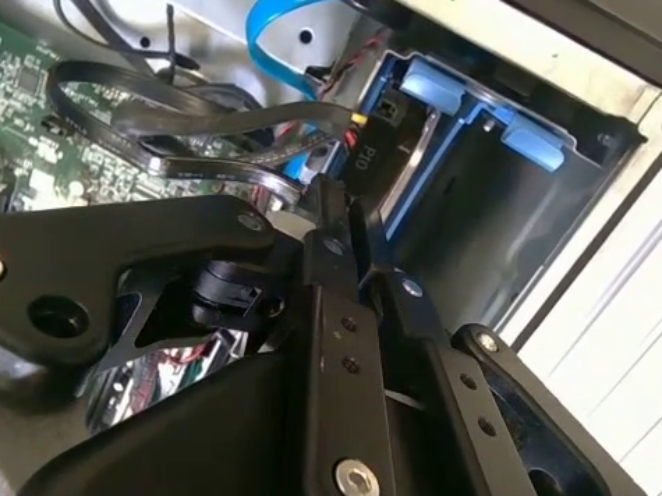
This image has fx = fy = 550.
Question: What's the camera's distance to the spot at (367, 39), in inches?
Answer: about 7.1 in

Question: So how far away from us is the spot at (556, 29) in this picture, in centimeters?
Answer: about 12.7 cm

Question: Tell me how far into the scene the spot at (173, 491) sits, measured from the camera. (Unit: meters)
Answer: about 0.062 m

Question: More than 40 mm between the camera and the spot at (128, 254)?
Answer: yes

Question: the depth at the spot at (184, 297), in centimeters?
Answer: about 10.7 cm

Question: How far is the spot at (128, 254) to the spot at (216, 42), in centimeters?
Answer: about 22.5 cm

